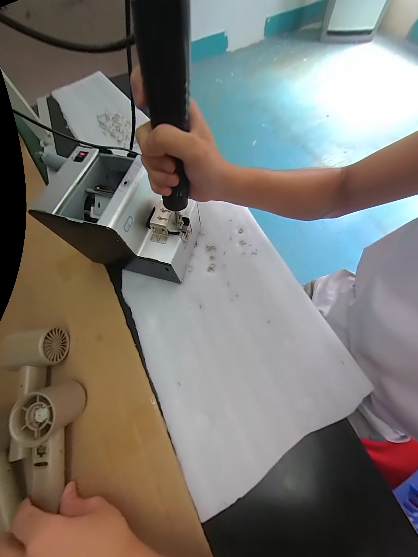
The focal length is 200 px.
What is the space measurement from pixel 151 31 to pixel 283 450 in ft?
1.420

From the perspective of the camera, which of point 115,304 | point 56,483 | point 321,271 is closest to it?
point 56,483

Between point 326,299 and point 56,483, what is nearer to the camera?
point 56,483

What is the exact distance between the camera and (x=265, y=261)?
35.4 cm

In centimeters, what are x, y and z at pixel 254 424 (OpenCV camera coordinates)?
(6.2, 19.6, 26.4)

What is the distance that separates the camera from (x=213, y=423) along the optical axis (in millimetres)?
266

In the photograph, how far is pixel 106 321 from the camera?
0.331m

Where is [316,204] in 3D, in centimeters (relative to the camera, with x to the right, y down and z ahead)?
(17.6, -12.2, 32.3)

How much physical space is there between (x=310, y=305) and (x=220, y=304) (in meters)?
0.145

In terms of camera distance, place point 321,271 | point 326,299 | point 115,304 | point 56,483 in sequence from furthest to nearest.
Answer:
point 321,271 → point 326,299 → point 115,304 → point 56,483

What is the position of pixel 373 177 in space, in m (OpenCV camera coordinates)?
(0.236, -0.145, 0.283)

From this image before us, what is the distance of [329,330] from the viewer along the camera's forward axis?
302mm

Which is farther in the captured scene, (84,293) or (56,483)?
(84,293)

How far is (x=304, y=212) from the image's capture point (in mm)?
334

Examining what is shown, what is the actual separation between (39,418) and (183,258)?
29.0 cm

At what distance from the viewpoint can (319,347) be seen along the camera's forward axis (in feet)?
0.971

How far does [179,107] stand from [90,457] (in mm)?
415

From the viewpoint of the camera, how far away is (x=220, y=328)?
32.2 centimetres

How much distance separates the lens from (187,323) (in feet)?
1.060

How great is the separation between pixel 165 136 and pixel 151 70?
0.044m

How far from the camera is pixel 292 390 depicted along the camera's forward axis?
27.5 centimetres

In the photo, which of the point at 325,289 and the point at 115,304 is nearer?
the point at 115,304

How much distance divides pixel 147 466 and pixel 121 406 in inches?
3.07
